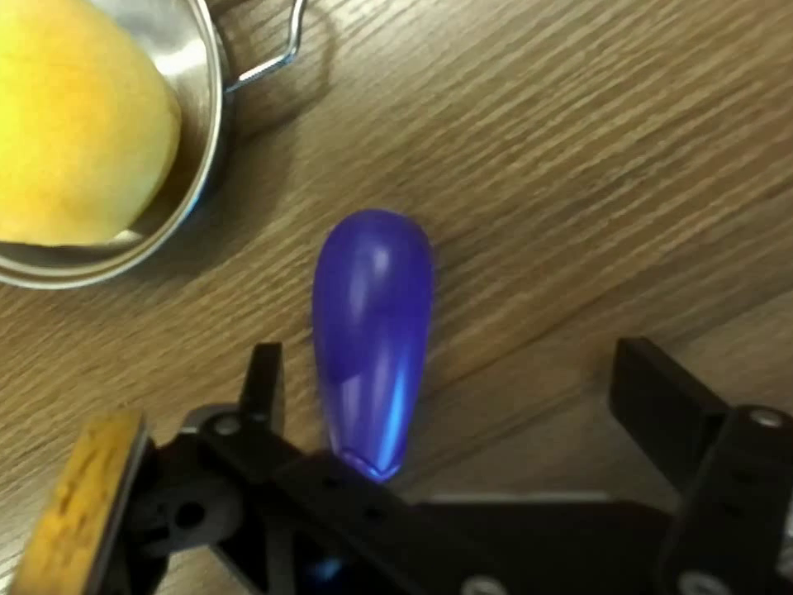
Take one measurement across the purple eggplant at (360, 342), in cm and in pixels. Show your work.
Real size ~ 3.1 cm
Edges: (313, 337), (426, 351)
Apparent size = sqrt((426 - 313)**2 + (351 - 337)**2) = 114 px
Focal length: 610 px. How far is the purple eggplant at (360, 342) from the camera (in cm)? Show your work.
Distance = focal length * real size / apparent size = 610 * 3.1 / 114 = 16.6 cm
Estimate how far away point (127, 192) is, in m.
0.146
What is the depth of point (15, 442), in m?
0.209
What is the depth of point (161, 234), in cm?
15.8
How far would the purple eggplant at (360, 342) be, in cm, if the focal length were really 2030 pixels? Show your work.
Distance = focal length * real size / apparent size = 2030 * 3.1 / 114 = 55.2 cm
